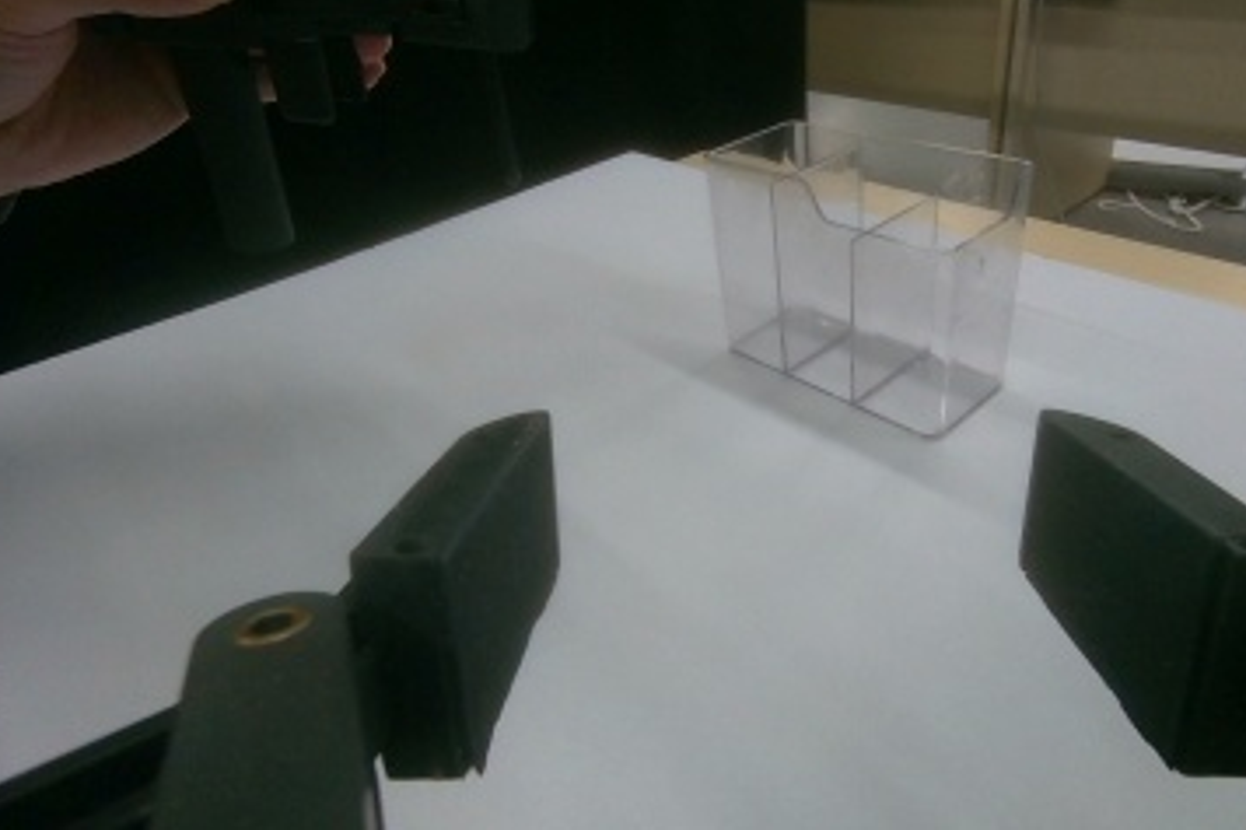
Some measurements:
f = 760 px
To fit around the holder, the fingers should spread 5.2 in.
